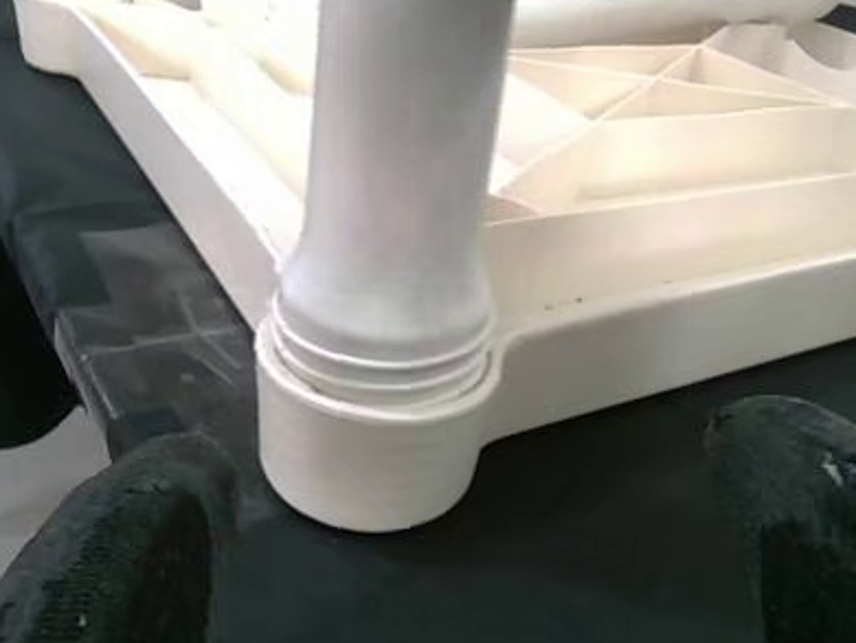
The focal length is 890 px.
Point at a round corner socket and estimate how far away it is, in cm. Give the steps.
Location: (358, 468)
Edges: (260, 418), (479, 449)
Size in pixels = sqrt((479 - 260)^2 + (449 - 418)^2) = 221 px
True size: about 5.0 cm
Distance from the camera = focal length * true size / size in pixels = 890 * 5.0 / 221 = 20.1 cm
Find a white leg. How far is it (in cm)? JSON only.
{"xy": [378, 330], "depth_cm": 17.5}
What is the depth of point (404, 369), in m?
0.177
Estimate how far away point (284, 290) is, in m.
0.188
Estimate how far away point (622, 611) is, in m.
0.197
